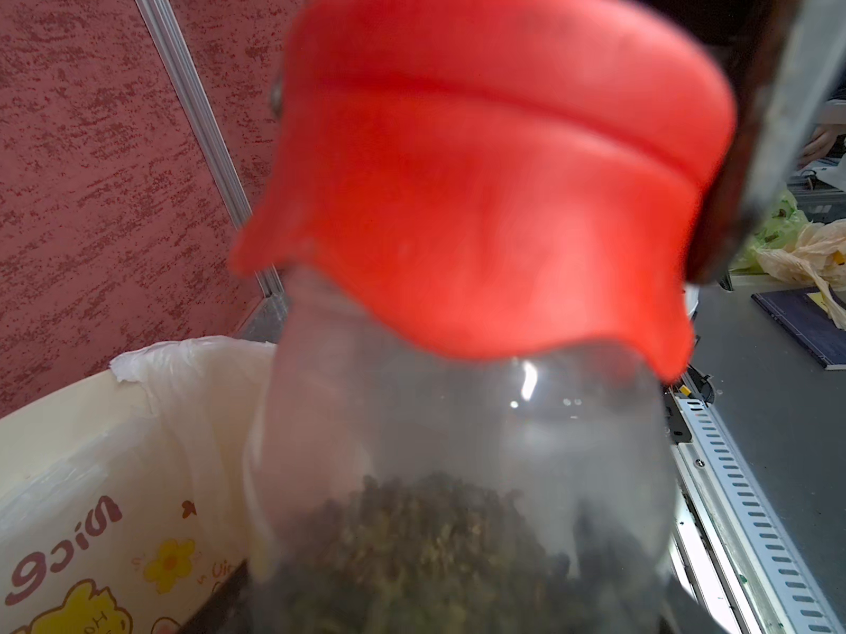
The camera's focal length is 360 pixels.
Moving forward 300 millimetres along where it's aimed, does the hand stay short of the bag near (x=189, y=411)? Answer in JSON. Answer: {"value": false}
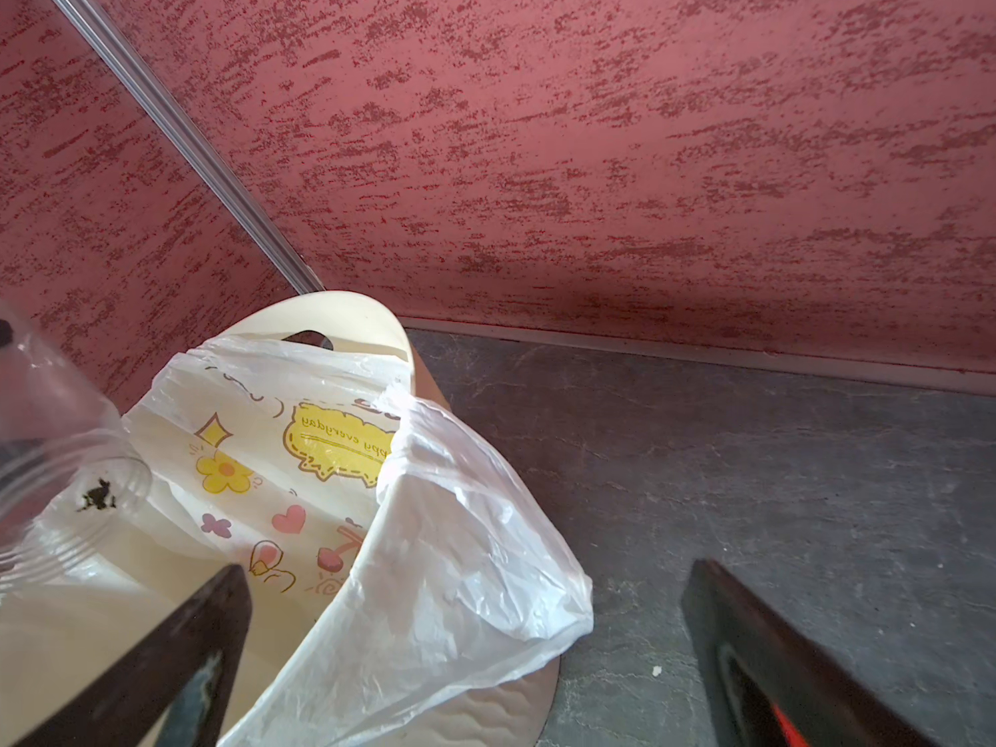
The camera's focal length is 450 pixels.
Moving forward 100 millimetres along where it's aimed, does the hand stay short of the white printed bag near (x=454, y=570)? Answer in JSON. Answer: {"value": false}
